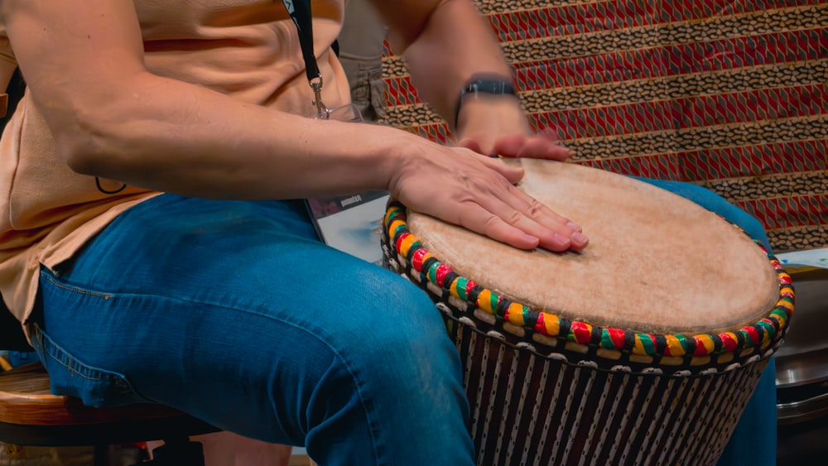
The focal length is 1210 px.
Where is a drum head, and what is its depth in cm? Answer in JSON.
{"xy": [619, 258], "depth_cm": 104.7}
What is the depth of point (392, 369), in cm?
92.0
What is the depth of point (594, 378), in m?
1.01
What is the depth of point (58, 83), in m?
0.96
